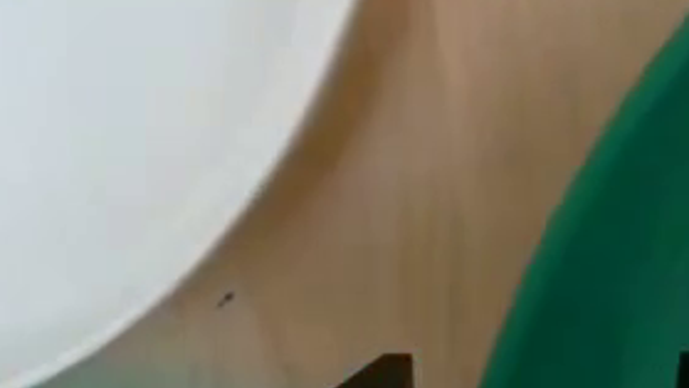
Input: depth of the point at (608, 124)
[A] 12.1cm
[B] 17.6cm
Output: [A]
Input: What is the Euclidean distance between the point at (406, 366) and the point at (445, 357)?
[A] 2.2cm
[B] 4.9cm
[C] 3.3cm
Output: [C]
Input: Assess if the point at (406, 366) is at a larger distance from the camera than the point at (433, 21).
[A] No
[B] Yes
Output: [A]
Input: What's the depth of the point at (445, 357) in this frame?
[A] 13.1cm
[B] 7.1cm
Output: [A]
